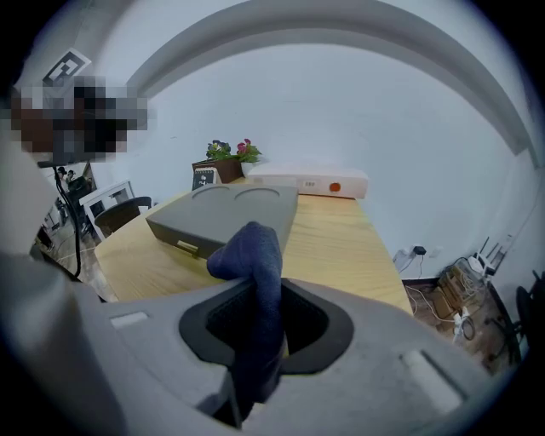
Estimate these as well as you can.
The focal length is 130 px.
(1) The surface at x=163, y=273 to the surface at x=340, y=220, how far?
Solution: It comes to 306 millimeters.
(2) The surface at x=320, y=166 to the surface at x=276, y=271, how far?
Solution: It comes to 389 millimeters.
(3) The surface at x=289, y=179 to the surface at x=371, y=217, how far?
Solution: It comes to 501 millimeters.
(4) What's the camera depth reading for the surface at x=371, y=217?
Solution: 531 millimeters or so.
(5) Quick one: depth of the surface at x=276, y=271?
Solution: It's about 94 millimeters away.
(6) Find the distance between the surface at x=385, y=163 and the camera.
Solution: It's roughly 409 millimeters from the lens.
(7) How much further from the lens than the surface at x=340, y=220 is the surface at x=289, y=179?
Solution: About 90 millimeters further away.
